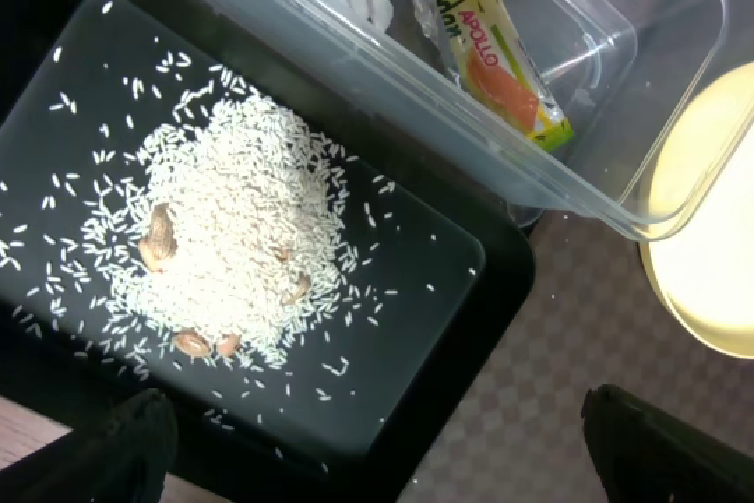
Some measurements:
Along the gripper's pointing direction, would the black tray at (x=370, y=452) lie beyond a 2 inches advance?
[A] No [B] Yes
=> B
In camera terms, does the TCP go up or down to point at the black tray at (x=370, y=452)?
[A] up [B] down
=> B
